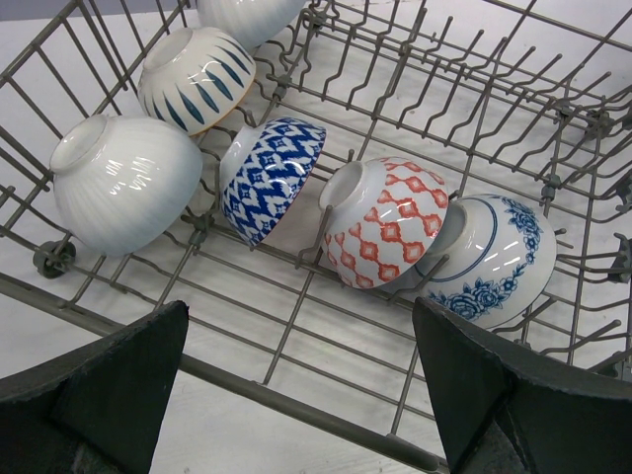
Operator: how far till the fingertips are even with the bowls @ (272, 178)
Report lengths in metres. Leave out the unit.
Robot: 0.135
